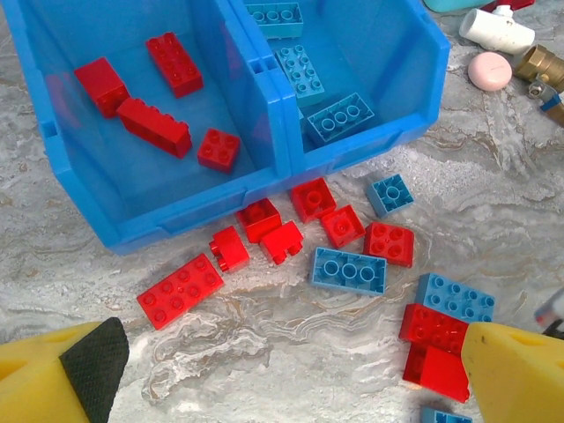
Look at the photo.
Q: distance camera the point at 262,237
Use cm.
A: Roughly 29.6 cm.
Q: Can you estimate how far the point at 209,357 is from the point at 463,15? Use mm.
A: They're about 509 mm apart.
